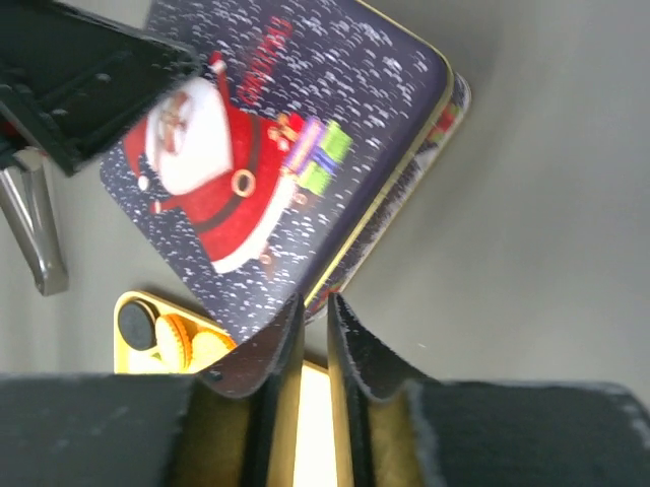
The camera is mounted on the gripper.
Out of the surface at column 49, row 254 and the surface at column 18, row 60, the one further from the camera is the surface at column 49, row 254.
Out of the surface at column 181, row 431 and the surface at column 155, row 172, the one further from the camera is the surface at column 155, row 172.
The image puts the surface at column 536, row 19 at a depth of 6.8 inches.
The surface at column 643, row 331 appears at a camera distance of 6.7 inches.
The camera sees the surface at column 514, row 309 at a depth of 7.7 inches.
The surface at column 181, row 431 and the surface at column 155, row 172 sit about 8.4 inches from each other.
